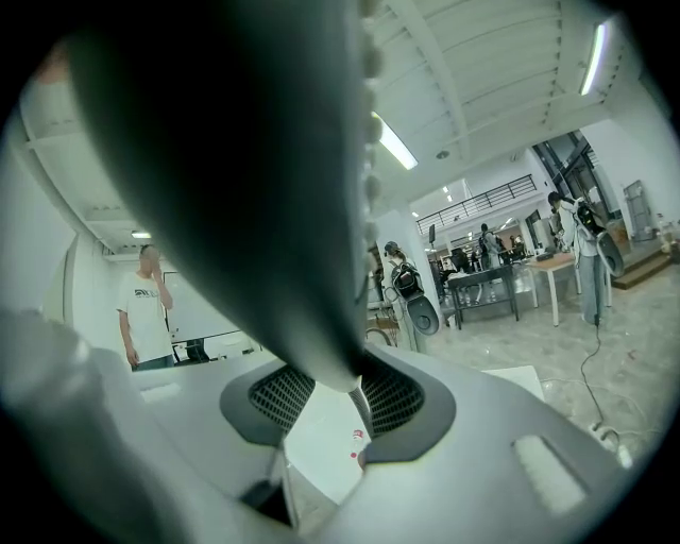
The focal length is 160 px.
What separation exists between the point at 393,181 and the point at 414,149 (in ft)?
2.692

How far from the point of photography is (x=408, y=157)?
178.9 centimetres

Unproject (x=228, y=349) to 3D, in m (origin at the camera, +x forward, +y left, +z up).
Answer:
(2.992, 2.543, -1.867)

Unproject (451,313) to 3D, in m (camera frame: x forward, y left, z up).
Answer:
(2.558, -2.032, -0.863)

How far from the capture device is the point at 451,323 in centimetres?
240.3

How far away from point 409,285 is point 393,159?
1.990 metres

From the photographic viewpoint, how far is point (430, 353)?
1883 mm

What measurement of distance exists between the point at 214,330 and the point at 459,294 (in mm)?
3986

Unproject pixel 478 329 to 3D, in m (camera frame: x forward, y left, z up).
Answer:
(1.961, -2.159, -0.983)

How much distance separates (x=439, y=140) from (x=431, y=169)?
743mm

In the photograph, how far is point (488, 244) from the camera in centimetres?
317.4

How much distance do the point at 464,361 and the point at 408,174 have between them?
10.189ft

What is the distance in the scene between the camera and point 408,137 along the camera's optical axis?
70.49 inches

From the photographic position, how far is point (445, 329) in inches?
97.46

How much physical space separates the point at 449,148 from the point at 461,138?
0.331 m

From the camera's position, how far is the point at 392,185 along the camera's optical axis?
116.87 inches

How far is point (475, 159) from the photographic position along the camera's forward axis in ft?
6.805

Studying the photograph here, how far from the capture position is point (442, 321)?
267.8 cm
